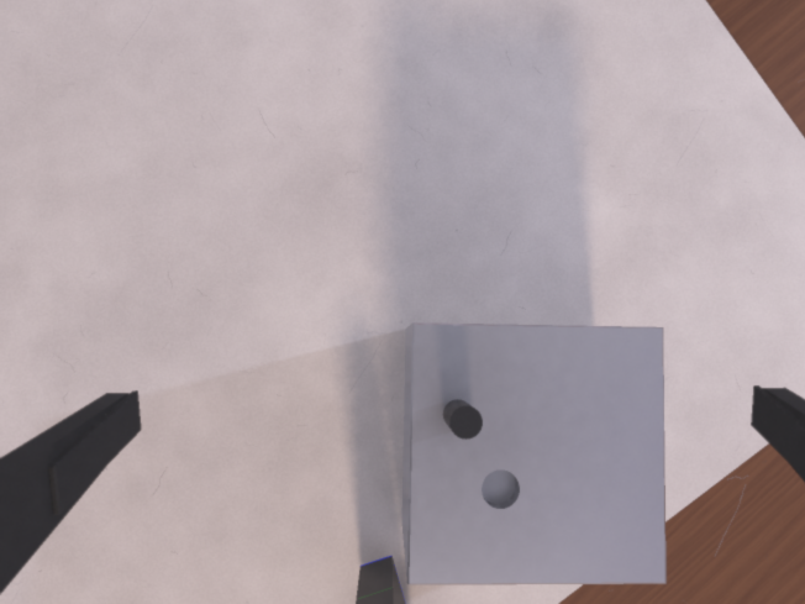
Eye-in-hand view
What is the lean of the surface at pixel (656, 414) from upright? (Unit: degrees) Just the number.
89

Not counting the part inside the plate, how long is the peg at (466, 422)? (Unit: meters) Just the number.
0.02

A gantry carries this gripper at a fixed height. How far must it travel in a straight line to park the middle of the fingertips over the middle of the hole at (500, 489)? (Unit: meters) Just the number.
0.03

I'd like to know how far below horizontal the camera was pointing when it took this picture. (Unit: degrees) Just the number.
87

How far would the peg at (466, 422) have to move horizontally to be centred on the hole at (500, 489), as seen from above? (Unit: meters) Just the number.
0.02

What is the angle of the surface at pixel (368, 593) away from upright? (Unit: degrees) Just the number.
0

